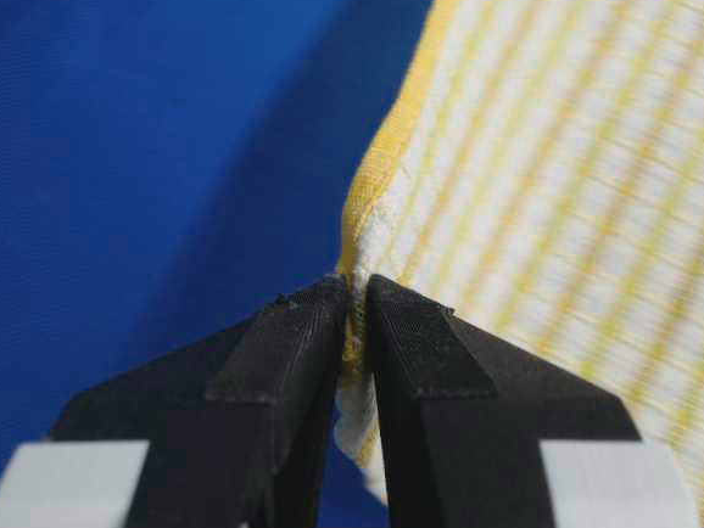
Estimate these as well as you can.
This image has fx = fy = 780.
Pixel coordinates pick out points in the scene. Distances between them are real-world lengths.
Q: distance between the spot at pixel (424, 369) and the spot at pixel (274, 247)?
0.131m
Where along the depth axis is the spot at pixel (680, 445), counting from the camera?
0.177m
Find which of the spot at pixel (424, 369) and the spot at pixel (307, 212) lies farther from the camera.
the spot at pixel (307, 212)
What's the straight distance from the spot at pixel (177, 224) over to the spot at pixel (352, 153)?
0.054m
In this picture, how far from the camera is the spot at pixel (274, 247)?
0.218m
What's the depth to the spot at pixel (352, 153)?
0.225m
Find the depth of the spot at pixel (352, 116).
0.228m
How much distance separates the camera from the spot at pixel (177, 224)?
0.220m
